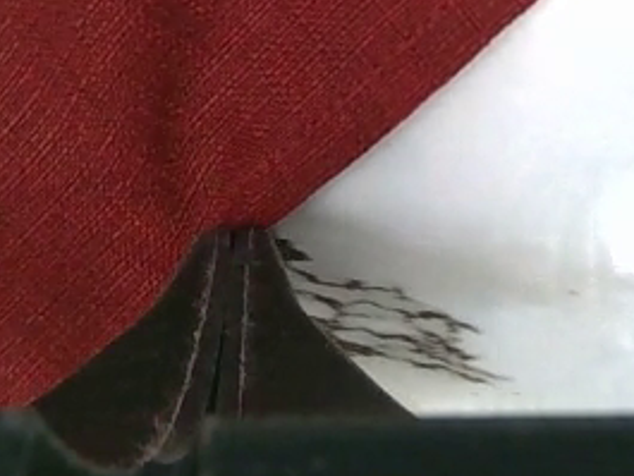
What distance separates the point at (281, 221) from the camera, in centimeters? Round it.
Answer: Approximately 15 cm
How far back from the lens is the point at (532, 118), in centimeters? Round it.
Answer: Approximately 14 cm
Tell me which of the point at (281, 403) and the point at (65, 173) sits nearer to the lens.
Answer: The point at (281, 403)
Is the point at (570, 257) less than 6 cm from the camera? Answer yes or no.
Answer: No
Depth to the point at (558, 63), please. I need it in centimeters. Round it.
Answer: Approximately 13 cm
How far from the camera would you say the point at (352, 106) is, in centimeters? Round it.
Answer: Approximately 14 cm
